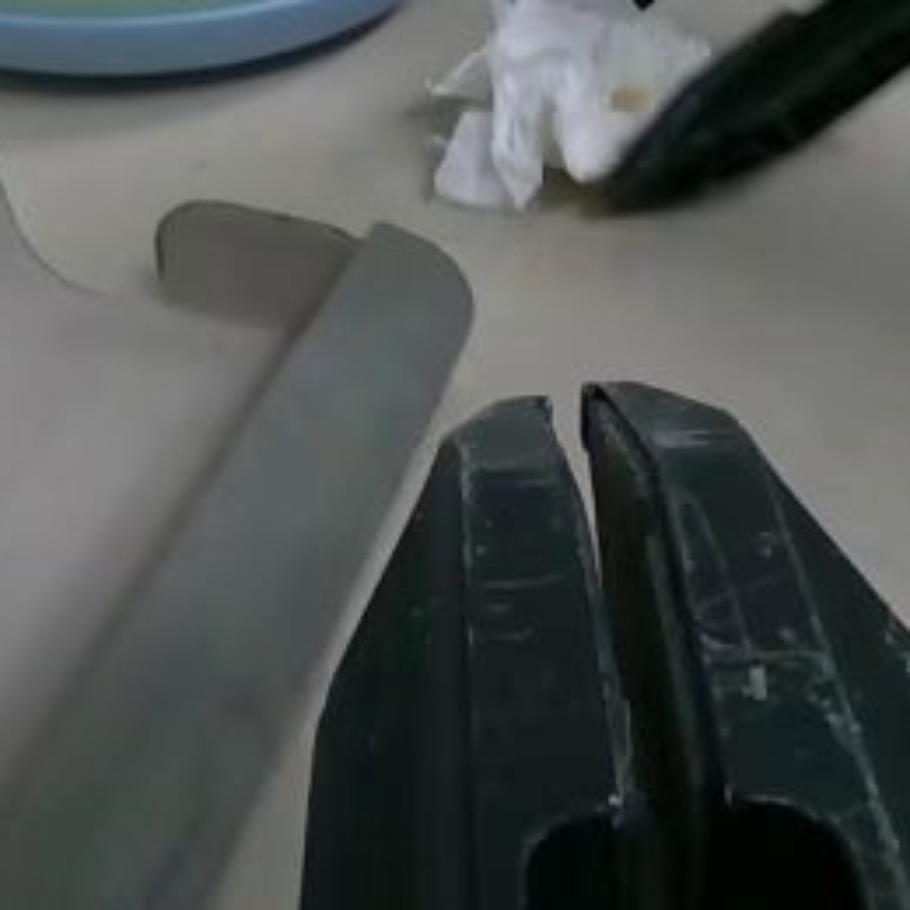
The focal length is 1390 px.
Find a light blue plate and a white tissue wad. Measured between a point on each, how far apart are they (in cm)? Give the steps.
Light blue plate: pixel (92, 43), depth ≈ 28.7 cm
White tissue wad: pixel (575, 71), depth ≈ 27.7 cm
Gap across the image ≈ 10.0 cm
Depth gap = 28.7 - 27.7 = 1.0 cm
Distance = √(gap across the image² + depth gap²) = √(10.0² + 1.0²) = 10.0 cm
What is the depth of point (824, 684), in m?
0.065
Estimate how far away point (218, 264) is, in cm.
23.3
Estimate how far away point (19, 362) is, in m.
0.227
